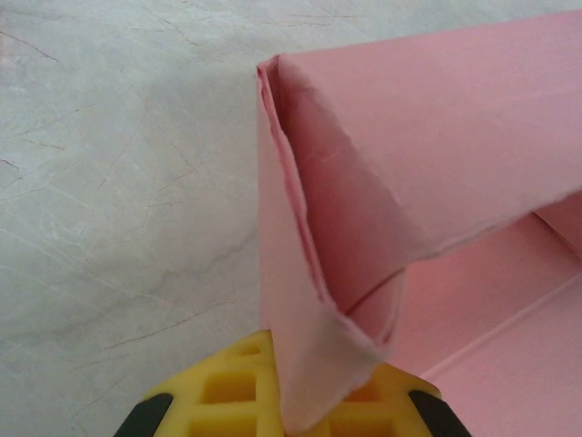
closest to cam between the spot at column 55, row 385 and the spot at column 242, row 37? Reply in plain English.
Answer: It's the spot at column 55, row 385.
How far away does the spot at column 220, row 37 sit from the point where this was shot? Reply in plain English.
Answer: About 182 mm.
What depth does the camera see the spot at column 492, row 390 at? Reply in plain English.
Answer: 136 mm or so.
Give me the depth of the spot at column 72, row 279. Reply in plain English.
Answer: The depth is 124 mm.
From the spot at column 492, row 390, how far is the spot at column 193, row 320? Reply in plain English.
Answer: 117 mm
How far away from the viewer does the spot at column 203, row 273 sit? Reply in plain English.
Answer: 133 mm, roughly.
Less than 71 mm from the camera: is that where the spot at column 193, row 320 is?
Answer: No.
